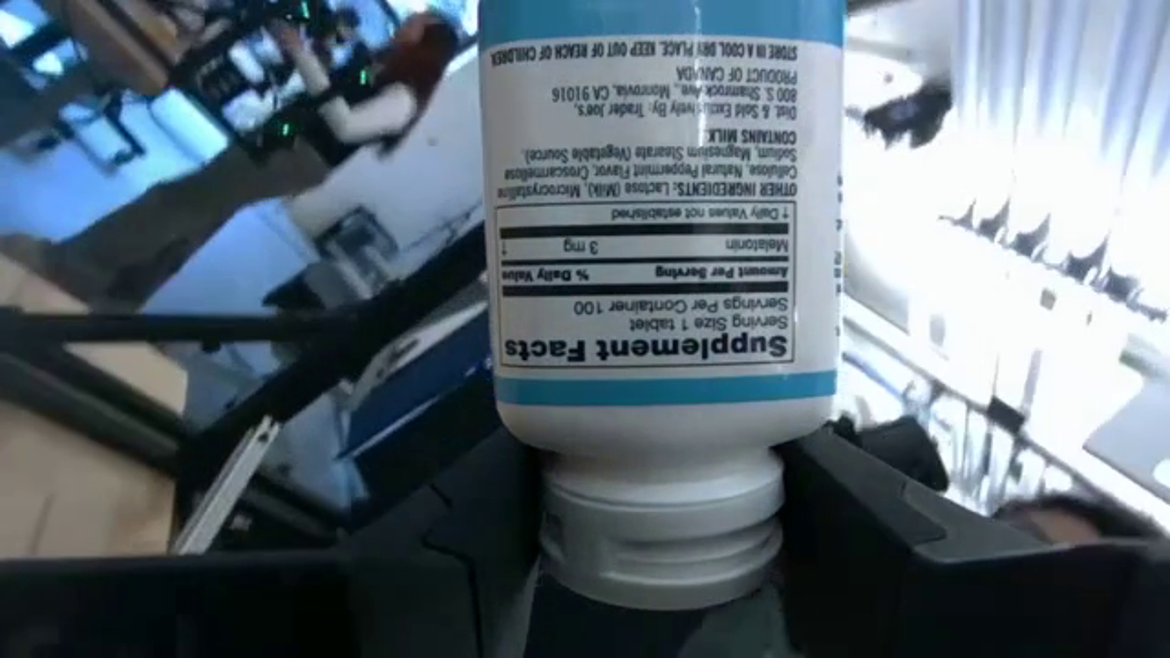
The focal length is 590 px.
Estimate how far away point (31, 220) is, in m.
2.027
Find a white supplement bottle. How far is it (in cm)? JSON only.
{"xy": [664, 99], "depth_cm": 7.2}
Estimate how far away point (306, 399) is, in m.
0.590
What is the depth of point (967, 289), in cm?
275.7
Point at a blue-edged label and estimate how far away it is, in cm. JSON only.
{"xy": [810, 384], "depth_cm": 7.8}
